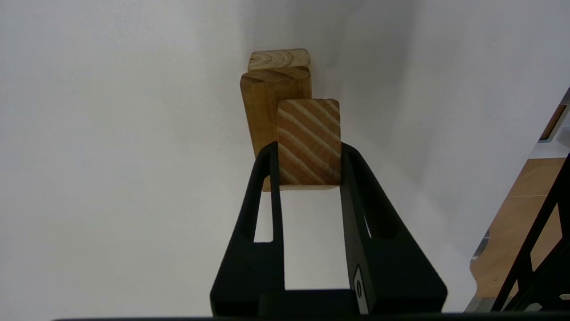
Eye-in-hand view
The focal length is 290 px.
How wide is the triangular block at (309, 134) from the gripper's point of view?
2.4 centimetres
I'm trying to figure out if the pale arched block at (279, 59) or the triangular block at (309, 134) is closer to the camera. Which?
(1) the triangular block (2) the pale arched block
1
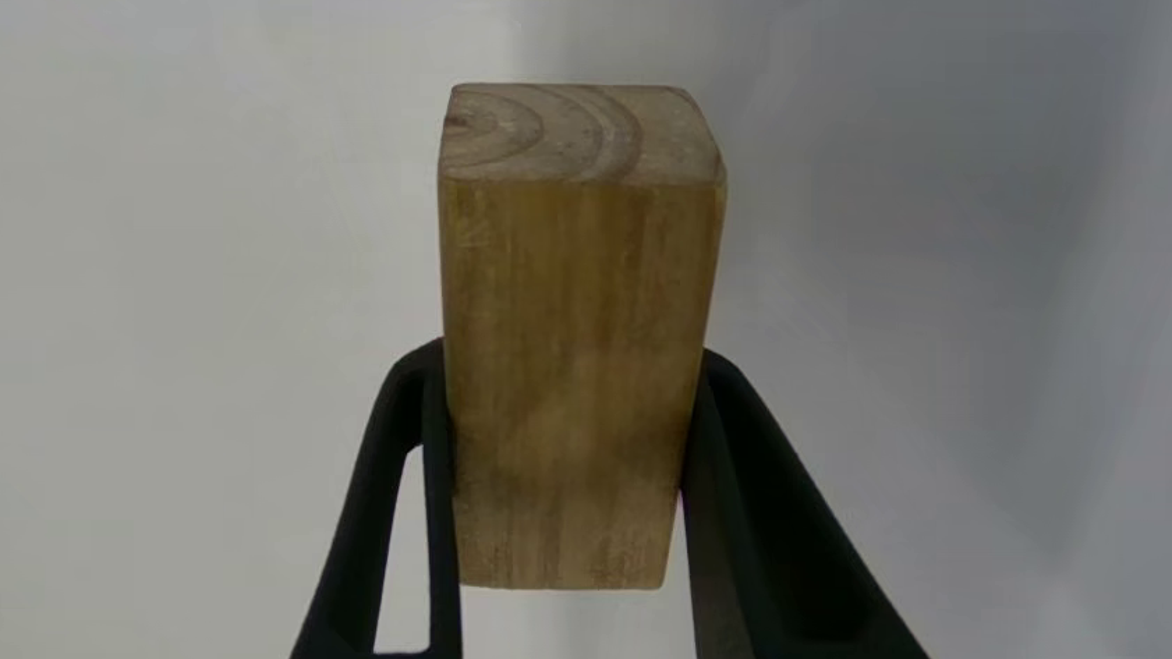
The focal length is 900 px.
How wide is the arched block from the gripper's point of view?
(1) 18.2 centimetres (2) 2.9 centimetres (3) 5.3 centimetres (4) 9.8 centimetres
2
